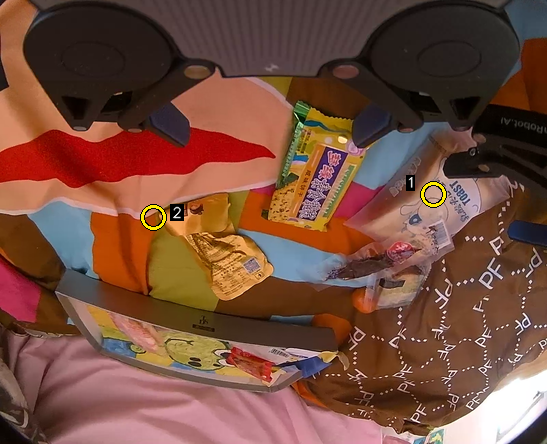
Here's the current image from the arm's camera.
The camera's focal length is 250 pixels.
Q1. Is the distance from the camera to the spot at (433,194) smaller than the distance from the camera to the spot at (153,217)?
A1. yes

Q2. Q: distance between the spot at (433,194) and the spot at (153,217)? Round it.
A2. about 23 centimetres

